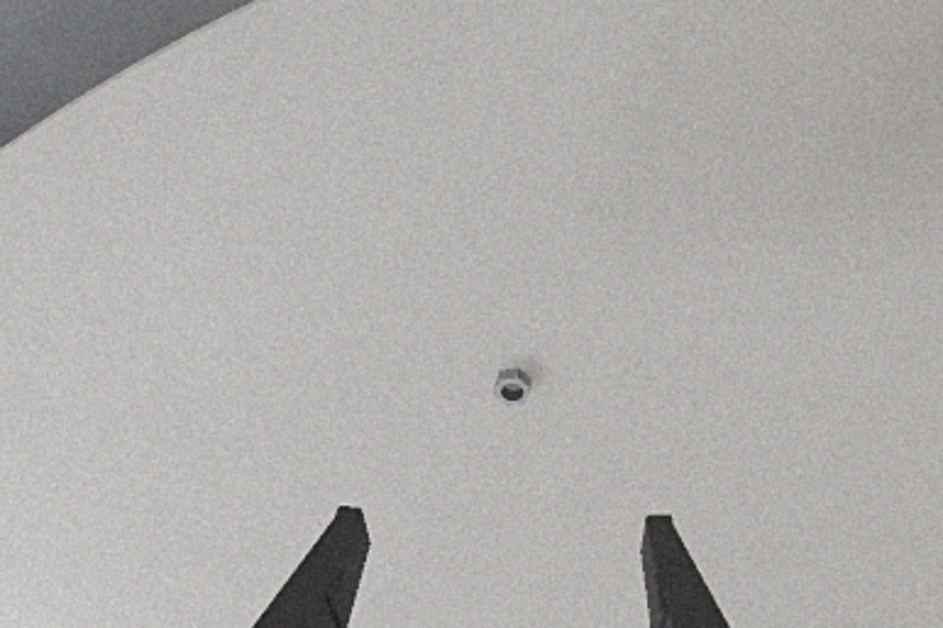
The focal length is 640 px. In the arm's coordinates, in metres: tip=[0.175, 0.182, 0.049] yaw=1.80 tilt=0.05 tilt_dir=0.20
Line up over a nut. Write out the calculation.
Nut: pixel (509, 394)
Spot straight below the gripper: (519, 321)
Gap right in the image ≈ -0.004 m
Gap up in the image ≈ -0.031 m
Image right, in the arm's axes = (cos(yaw), sin(yaw)) = (cos(1.80), sin(1.80)) = (-0.227, 0.974)
Image up, in the arm's axes = (-sin(yaw), cos(yaw)) = (-0.974, -0.227)
Move = gap right × image right + gap up × image up = -0.004 × (-0.227, 0.974) + (-0.031) × (-0.974, -0.227) = (0.031, 0.003) m
Target = tip + move = (0.175, 0.182) + (0.031, 0.003) = (0.206, 0.185) m
Length of the move = √(0.031² + 0.003²) = 0.031 m
Already lined up (within 0.02 m)? 0.031 ≥ 0.02, so no
